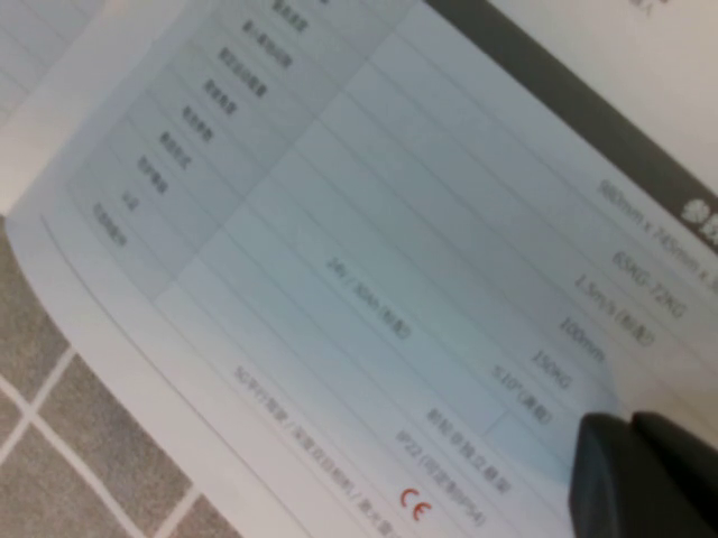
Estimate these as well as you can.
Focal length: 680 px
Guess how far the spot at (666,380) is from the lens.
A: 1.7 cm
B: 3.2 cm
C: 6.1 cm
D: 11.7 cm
D

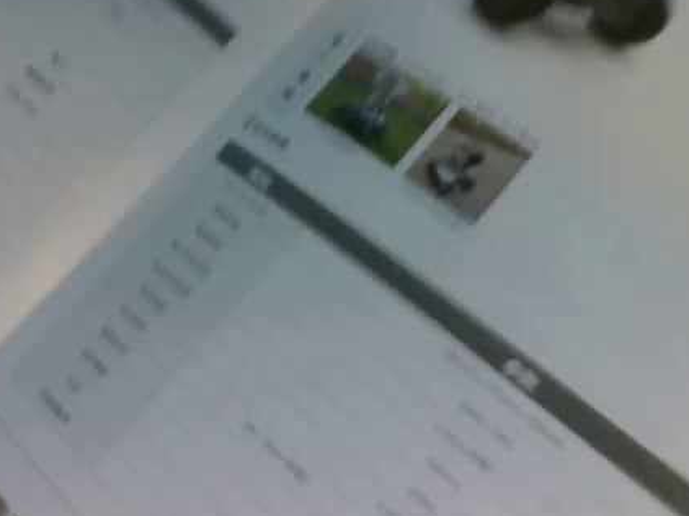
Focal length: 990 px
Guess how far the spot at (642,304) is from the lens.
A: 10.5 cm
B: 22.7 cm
B

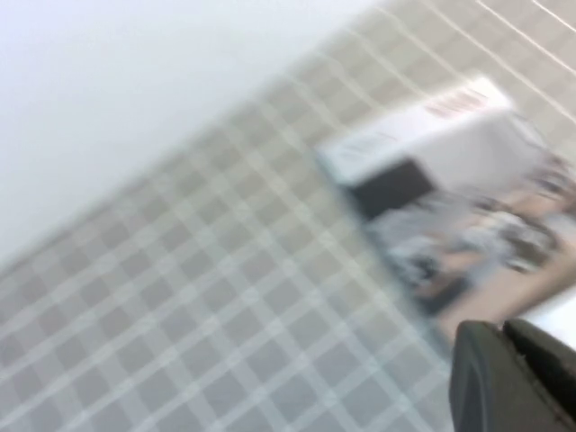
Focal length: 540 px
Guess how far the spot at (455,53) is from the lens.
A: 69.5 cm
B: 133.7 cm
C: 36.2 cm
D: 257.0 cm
A

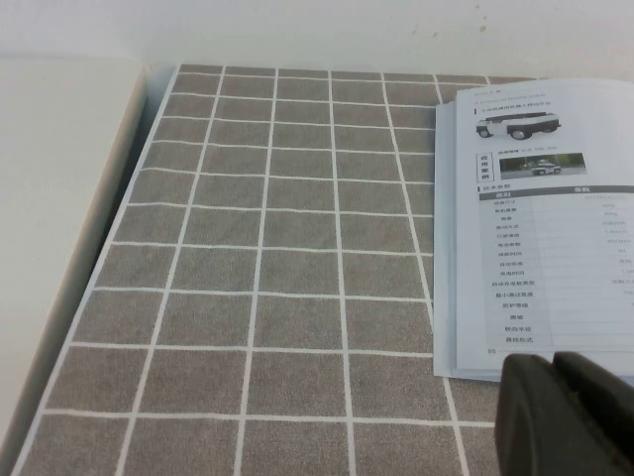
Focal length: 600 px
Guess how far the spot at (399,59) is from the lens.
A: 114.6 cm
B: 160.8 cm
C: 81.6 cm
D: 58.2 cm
D

